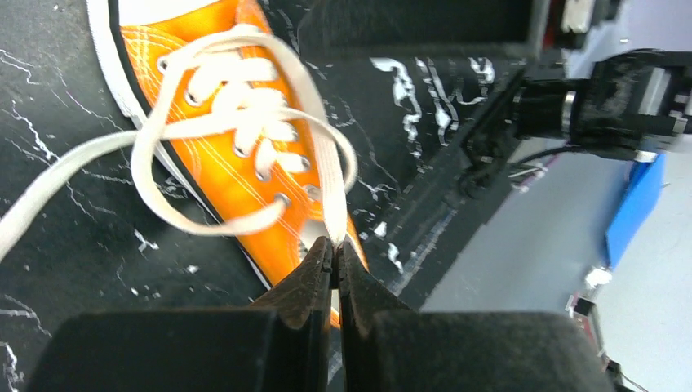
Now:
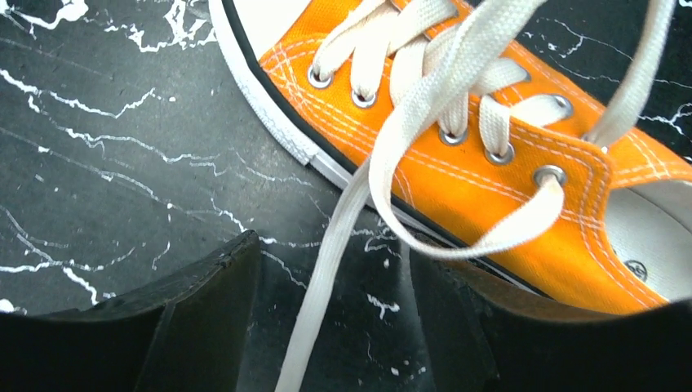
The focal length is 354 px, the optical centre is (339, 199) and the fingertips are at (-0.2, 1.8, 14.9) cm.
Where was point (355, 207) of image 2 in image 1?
[146, 160]
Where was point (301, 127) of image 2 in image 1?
[135, 91]
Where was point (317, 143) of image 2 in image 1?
[143, 109]
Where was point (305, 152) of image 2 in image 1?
[130, 109]
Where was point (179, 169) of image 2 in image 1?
out of view
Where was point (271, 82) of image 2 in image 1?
[124, 47]
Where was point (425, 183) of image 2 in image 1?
[211, 172]
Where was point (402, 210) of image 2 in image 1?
[188, 182]
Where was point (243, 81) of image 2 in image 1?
[98, 34]
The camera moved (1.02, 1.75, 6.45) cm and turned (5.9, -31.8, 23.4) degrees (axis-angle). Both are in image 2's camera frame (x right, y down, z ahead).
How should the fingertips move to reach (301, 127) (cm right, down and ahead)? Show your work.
In image 1: (135, 91)
Lens distortion: small
Without the rotation = (135, 91) rotated by (-5.9, 31.8, -23.4) degrees = (333, 181)
Shift in y = 181 - 127 = 54 px
Pixels from centre = 181 - 199 = -18 px
Depth = (focal length * move down - pixels from centre * move ahead) / shift = (354 * 1.75 - (-18) * 6.45) / 54 = (619.5 - (-116.1)) / 54 = 735.6 / 54 = 13.6 cm
Right of the camera = (x - centre x) * depth / focal length = (301 - 339) * 13.6 / 354 = -1.5 cm
Down from the camera = (y - centre y) * depth / focal length = (127 - 199) * 13.6 / 354 = -2.8 cm
Offset = (right, down, depth) - fingertips = (-1.5, -2.8, 13.6) - (-0.2, 1.8, 14.9) = (-1.3, -4.6, -1.3) cm
Between the fingers? no
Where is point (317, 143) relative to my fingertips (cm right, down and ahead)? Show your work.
In image 1: (143, 109)
Lens distortion: small
Without the rotation = (143, 109) rotated by (-5.9, 31.8, -23.4) degrees = (344, 192)
Shift in y = 192 - 143 = 49 px
Pixels from centre = 192 - 199 = -7 px
Depth = (focal length * move down - pixels from centre * move ahead) / shift = (354 * 1.75 - (-7) * 6.45) / 49 = (619.5 - (-45.15)) / 49 = 664.65 / 49 = 13.6 cm
Right of the camera = (x - centre x) * depth / focal length = (317 - 339) * 13.6 / 354 = -0.8 cm
Down from the camera = (y - centre y) * depth / focal length = (143 - 199) * 13.6 / 354 = -2.2 cm
Offset = (right, down, depth) - fingertips = (-0.8, -2.2, 13.6) - (-0.2, 1.8, 14.9) = (-0.6, -4.0, -1.3) cm
Between the fingers? no
